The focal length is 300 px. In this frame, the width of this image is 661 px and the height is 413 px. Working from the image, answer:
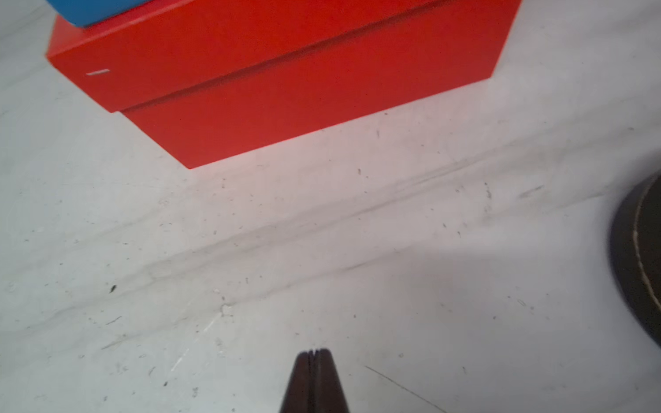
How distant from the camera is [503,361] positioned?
160 mm

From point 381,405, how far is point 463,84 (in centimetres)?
20.7

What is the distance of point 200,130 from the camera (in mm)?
210

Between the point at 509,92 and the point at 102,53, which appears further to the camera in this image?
the point at 509,92

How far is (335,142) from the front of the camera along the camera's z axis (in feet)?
0.756

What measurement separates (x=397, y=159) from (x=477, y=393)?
136 millimetres

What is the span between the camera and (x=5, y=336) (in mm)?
226

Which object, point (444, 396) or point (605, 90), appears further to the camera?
point (605, 90)

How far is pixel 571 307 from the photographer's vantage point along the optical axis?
0.163 metres

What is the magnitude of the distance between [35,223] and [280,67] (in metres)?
0.276

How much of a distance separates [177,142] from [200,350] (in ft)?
0.453

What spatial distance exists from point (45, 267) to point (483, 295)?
33.8 centimetres

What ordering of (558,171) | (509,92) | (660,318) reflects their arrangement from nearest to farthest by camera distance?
(660,318)
(558,171)
(509,92)

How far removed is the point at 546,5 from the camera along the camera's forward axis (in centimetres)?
24.0

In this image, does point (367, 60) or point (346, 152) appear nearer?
point (367, 60)

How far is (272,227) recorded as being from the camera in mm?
215

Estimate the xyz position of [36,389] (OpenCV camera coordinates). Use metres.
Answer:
(-0.212, 0.123, 0.206)

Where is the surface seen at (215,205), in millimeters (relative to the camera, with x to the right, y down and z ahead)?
(-93, -1, 232)

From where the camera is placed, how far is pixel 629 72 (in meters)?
0.206

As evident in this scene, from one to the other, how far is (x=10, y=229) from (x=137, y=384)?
0.695ft

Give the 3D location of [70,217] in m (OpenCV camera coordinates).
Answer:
(-0.237, 0.009, 0.258)

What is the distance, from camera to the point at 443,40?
0.608 ft

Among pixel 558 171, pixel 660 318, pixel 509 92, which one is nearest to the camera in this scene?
pixel 660 318
